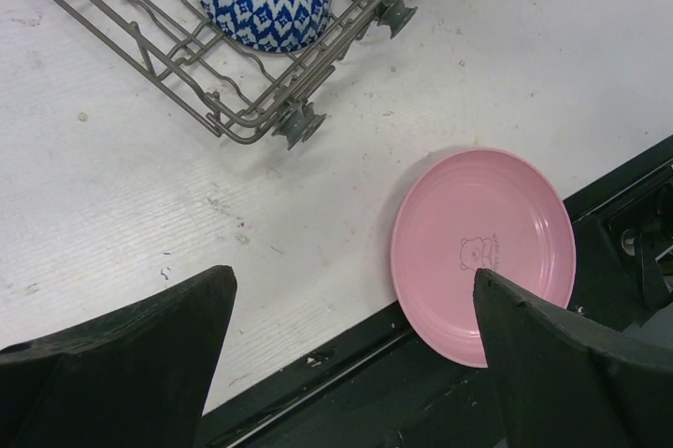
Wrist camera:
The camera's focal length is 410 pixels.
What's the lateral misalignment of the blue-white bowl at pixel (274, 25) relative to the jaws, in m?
0.07 m left

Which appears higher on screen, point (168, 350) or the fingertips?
the fingertips

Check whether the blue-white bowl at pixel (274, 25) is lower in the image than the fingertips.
no

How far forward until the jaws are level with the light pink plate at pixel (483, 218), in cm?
about 18 cm

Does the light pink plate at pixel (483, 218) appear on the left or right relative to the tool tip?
right

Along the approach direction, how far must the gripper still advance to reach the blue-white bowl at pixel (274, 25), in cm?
about 24 cm

